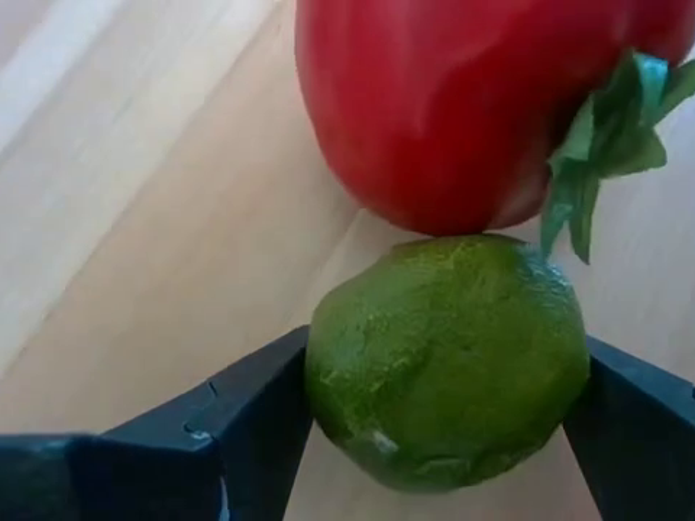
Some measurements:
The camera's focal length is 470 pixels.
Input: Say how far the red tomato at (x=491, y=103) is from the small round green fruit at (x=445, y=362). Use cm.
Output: 4.0 cm.
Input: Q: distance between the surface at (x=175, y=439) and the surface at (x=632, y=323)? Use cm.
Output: 10.0 cm.
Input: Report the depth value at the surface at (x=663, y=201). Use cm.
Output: 10.9 cm.
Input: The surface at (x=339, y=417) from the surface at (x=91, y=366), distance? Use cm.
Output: 6.3 cm.
